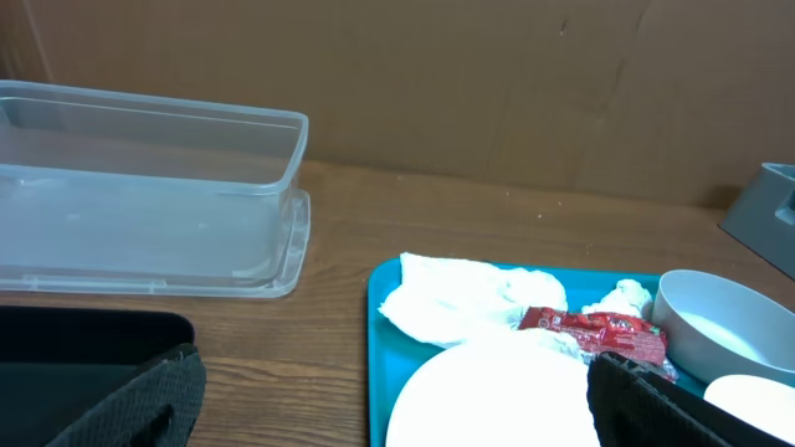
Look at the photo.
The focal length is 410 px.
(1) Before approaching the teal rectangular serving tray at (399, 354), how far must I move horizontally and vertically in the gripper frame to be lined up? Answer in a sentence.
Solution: Move the gripper 0.1 centimetres right and 15.1 centimetres down.
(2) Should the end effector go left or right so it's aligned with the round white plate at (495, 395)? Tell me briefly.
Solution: Hmm, right.
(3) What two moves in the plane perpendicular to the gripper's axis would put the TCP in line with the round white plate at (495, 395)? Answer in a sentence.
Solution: The sideways and vertical offset from the gripper's axis to the round white plate at (495, 395) is 6.7 centimetres right and 15.6 centimetres down.
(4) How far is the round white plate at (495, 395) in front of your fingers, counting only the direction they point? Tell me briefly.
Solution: 12.7 centimetres or so.
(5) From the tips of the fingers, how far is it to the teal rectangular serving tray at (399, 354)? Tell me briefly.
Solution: 22.0 centimetres.
